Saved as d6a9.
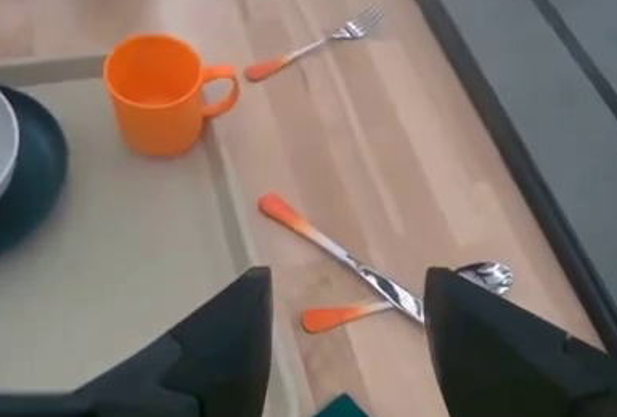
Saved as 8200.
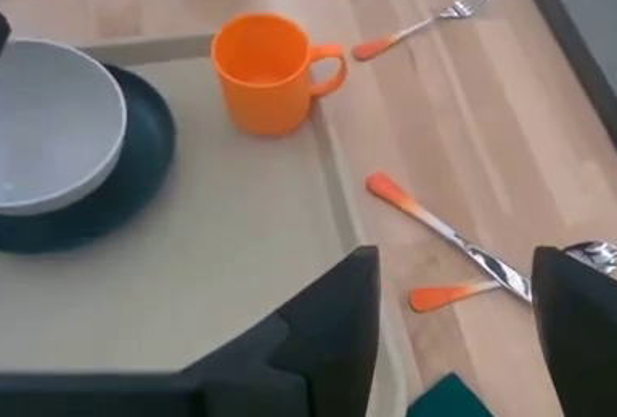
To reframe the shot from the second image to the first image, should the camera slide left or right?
right
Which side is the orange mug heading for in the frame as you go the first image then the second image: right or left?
right
